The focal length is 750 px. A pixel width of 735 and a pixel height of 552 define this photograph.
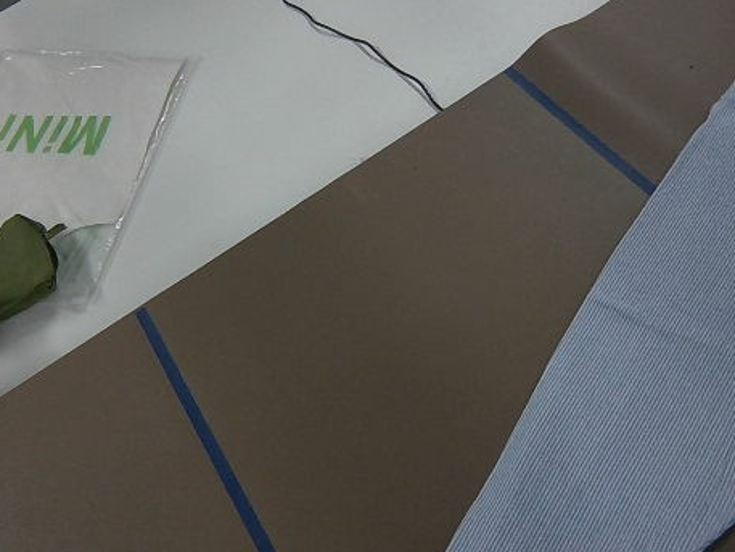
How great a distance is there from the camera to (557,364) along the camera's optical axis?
1.767 ft

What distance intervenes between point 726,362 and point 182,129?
0.658 meters

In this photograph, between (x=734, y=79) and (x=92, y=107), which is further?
(x=92, y=107)

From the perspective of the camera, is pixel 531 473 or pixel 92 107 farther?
pixel 92 107

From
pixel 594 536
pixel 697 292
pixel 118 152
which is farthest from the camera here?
pixel 118 152

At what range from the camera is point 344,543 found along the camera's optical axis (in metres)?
0.512

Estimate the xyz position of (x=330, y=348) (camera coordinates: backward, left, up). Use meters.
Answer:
(-0.591, 0.029, -0.057)

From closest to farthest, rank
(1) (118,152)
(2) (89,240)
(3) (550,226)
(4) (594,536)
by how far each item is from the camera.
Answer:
(4) (594,536) < (3) (550,226) < (2) (89,240) < (1) (118,152)

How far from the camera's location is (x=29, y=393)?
0.635m

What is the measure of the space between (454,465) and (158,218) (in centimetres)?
47.6

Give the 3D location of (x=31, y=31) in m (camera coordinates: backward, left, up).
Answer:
(-1.068, 0.464, 0.339)

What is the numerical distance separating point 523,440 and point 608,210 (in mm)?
207

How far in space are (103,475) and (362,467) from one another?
7.91 inches

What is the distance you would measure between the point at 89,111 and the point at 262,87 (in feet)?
0.735

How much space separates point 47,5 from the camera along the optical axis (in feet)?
3.579

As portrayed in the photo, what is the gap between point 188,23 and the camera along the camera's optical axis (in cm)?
100.3

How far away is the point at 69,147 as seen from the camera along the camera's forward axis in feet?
3.049

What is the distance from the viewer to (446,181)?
64.8 cm

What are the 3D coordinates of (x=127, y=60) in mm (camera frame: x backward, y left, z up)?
(-989, 309, 279)

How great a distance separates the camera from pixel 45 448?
606mm

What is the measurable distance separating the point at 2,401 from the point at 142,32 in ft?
1.863

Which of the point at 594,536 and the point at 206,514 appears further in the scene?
the point at 206,514

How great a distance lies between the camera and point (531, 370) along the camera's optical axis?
1.782 ft
